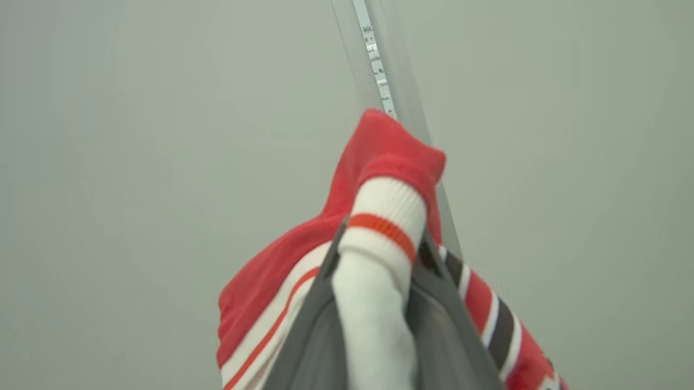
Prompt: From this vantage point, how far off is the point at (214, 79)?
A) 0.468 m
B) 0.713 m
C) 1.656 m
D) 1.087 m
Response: A) 0.468 m

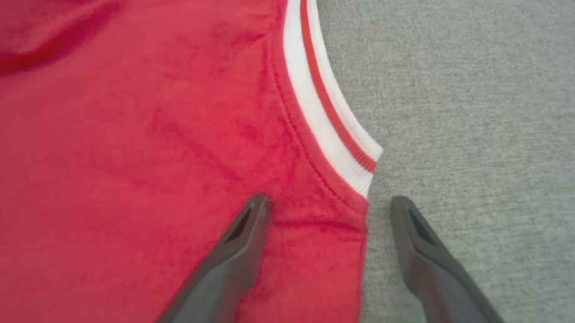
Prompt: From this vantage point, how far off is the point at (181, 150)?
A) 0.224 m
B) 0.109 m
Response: B) 0.109 m

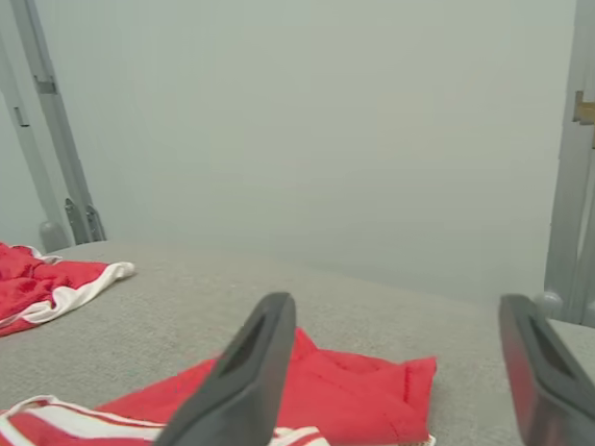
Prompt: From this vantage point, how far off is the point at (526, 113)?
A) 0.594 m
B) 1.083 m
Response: A) 0.594 m

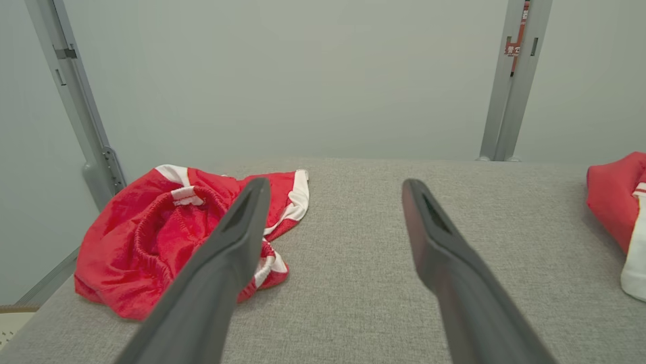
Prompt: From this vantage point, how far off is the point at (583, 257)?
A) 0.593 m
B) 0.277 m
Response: B) 0.277 m

